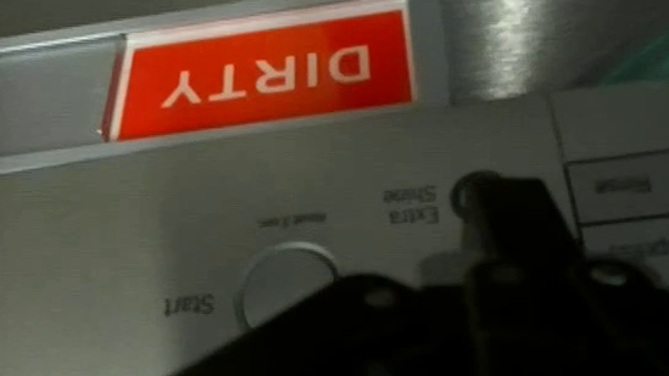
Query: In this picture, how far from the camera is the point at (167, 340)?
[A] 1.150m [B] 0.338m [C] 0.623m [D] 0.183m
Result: [D] 0.183m
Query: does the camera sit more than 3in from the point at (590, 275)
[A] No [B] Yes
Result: [B] Yes
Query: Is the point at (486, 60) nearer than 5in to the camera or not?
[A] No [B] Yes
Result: [A] No
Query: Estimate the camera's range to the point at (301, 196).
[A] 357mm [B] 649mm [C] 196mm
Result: [C] 196mm
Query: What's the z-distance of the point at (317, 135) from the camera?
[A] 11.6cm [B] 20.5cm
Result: [B] 20.5cm
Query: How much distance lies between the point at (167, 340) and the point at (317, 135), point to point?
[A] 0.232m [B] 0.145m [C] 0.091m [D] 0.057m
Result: [D] 0.057m
